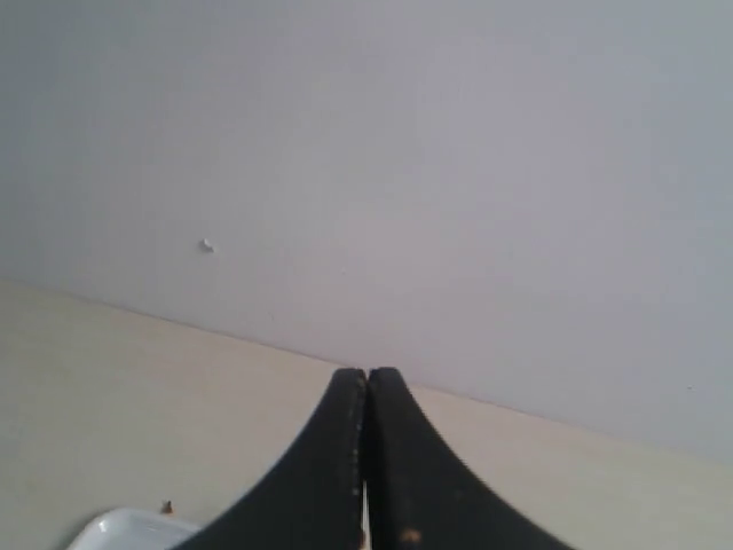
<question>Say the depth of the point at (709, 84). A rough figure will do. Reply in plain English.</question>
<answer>The camera is 45 centimetres from the point at (709, 84).</answer>
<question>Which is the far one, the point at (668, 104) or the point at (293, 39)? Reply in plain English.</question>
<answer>It would be the point at (293, 39).</answer>
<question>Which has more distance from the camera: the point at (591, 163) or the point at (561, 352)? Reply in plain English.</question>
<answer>the point at (561, 352)</answer>
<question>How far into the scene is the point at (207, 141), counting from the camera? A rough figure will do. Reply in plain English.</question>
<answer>62 centimetres.</answer>
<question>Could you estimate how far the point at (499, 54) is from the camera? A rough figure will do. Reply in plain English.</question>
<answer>49 centimetres.</answer>
